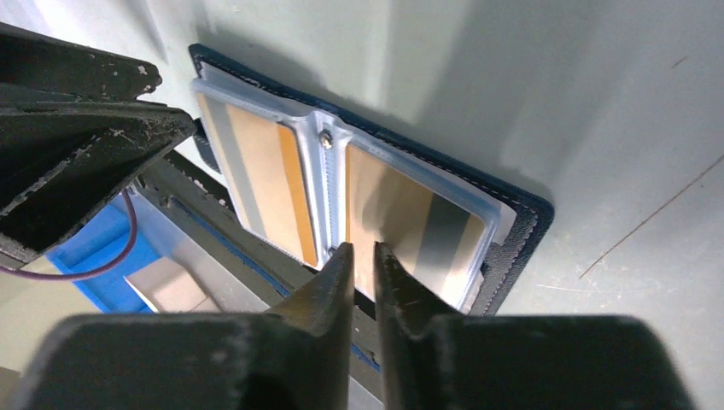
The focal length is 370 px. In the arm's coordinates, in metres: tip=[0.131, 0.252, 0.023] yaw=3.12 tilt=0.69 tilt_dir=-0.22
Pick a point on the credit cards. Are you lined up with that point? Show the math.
Credit cards: pixel (256, 175)
Spot straight below the gripper: (381, 232)
Offset right in the image ≈ -0.056 m
Offset up in the image ≈ 0.013 m
Image right, in the arm's axes = (cos(yaw), sin(yaw)) = (cos(3.12), sin(3.12)) = (-1.000, 0.022)
Image up, in the arm's axes = (-sin(yaw), cos(yaw)) = (-0.022, -1.000)
Move = offset right · image right + offset up · image up = -0.056 · (-1.000, 0.022) + 0.013 · (-0.022, -1.000) = (0.056, -0.014) m
Goal = tip + move = (0.131, 0.252) + (0.056, -0.014) = (0.187, 0.238) m
Distance to move = √(0.056² + (-0.014)²) = 0.058 m
Lined up (within 0.02 m)? 0.058 ≥ 0.02, so no
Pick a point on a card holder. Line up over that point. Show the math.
Card holder: pixel (527, 220)
Spot straight below the gripper: (381, 232)
Offset right in the image ≈ 0.052 m
Offset up in the image ≈ 0.042 m
Image right, in the arm's axes = (cos(yaw), sin(yaw)) = (cos(3.12), sin(3.12)) = (-1.000, 0.022)
Image up, in the arm's axes = (-sin(yaw), cos(yaw)) = (-0.022, -1.000)
Move = offset right · image right + offset up · image up = 0.052 · (-1.000, 0.022) + 0.042 · (-0.022, -1.000) = (-0.053, -0.041) m
Goal = tip + move = (0.131, 0.252) + (-0.053, -0.041) = (0.078, 0.211) m
Distance to move = √((-0.053)² + (-0.041)²) = 0.067 m
Lined up already (within 0.02 m)? 0.067 ≥ 0.02, so no
